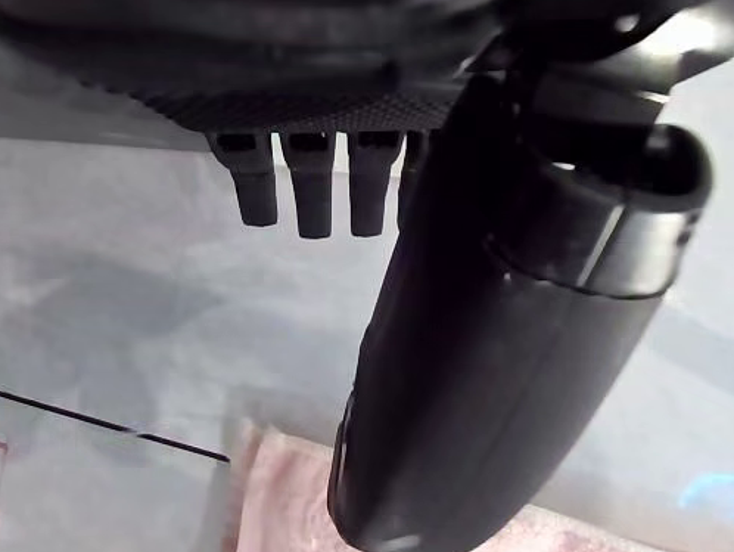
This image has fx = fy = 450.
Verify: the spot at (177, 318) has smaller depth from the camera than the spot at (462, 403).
Nope.
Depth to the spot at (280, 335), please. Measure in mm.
357
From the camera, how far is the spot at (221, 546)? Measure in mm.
348
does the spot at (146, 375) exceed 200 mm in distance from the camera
Yep.
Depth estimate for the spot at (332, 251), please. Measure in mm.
353
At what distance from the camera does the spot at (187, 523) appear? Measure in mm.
360
